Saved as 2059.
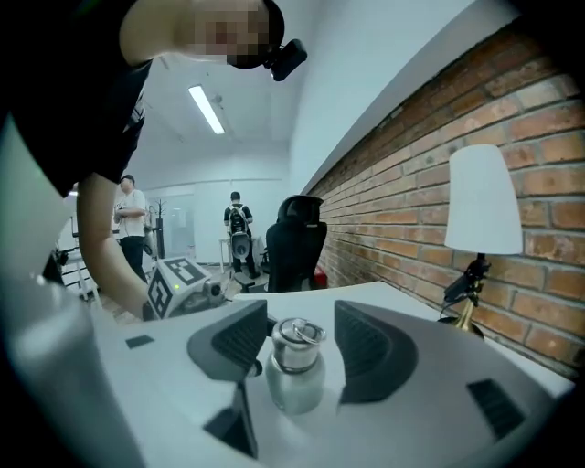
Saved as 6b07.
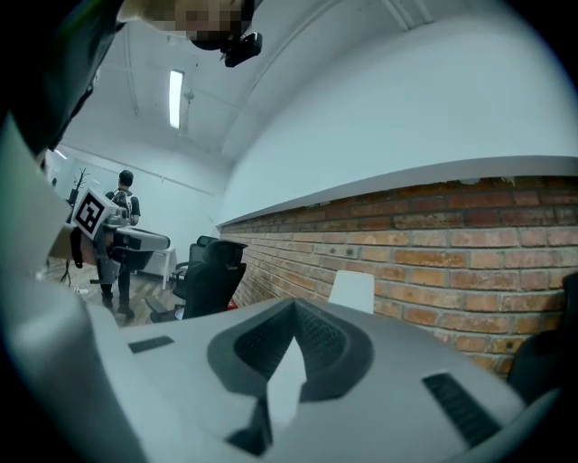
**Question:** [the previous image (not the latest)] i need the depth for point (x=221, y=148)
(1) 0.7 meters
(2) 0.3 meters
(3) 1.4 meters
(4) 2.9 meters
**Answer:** 4

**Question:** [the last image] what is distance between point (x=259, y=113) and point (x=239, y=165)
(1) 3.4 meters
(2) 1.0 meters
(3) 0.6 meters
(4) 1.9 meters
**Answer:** 2

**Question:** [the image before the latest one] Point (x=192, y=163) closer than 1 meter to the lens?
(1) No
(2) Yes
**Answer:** 1

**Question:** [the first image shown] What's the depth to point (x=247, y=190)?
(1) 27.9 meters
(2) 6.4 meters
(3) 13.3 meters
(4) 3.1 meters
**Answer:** 4

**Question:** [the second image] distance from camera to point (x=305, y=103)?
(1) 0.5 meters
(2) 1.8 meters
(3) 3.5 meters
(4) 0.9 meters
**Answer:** 4

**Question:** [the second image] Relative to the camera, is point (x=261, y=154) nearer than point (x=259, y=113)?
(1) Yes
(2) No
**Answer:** 1

